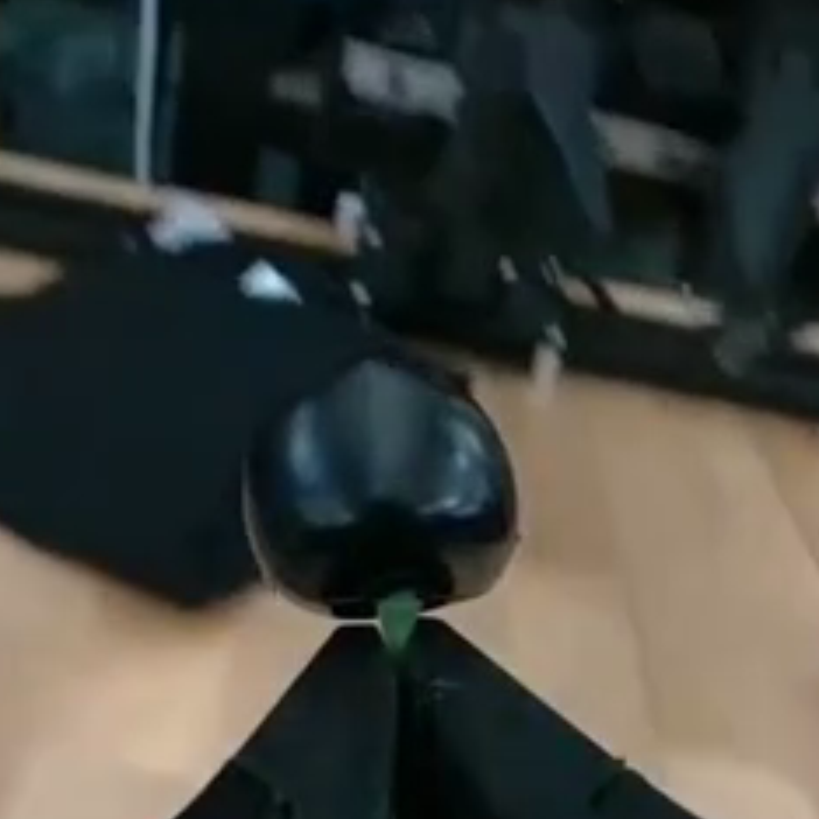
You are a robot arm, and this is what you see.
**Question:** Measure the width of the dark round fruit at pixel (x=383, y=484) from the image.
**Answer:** Something like 1.0in.

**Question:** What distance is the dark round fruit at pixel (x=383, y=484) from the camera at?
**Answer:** Its depth is about 4.2in.

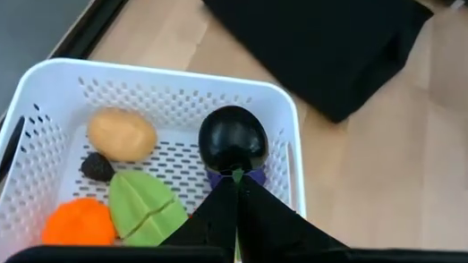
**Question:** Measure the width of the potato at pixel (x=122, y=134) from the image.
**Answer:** Something like 2.2in.

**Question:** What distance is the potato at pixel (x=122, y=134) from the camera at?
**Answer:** Its depth is about 9.3in.

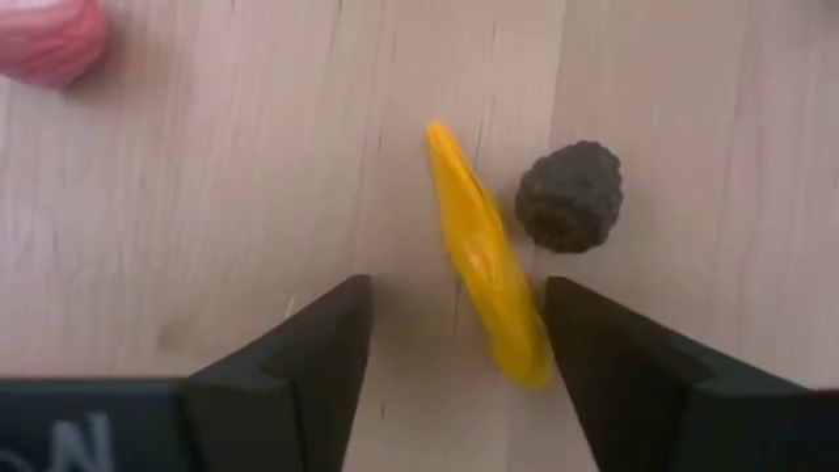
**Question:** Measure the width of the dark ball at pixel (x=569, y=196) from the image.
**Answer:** Something like 0.9in.

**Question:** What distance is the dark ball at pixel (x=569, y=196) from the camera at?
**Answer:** Its depth is about 3.5in.

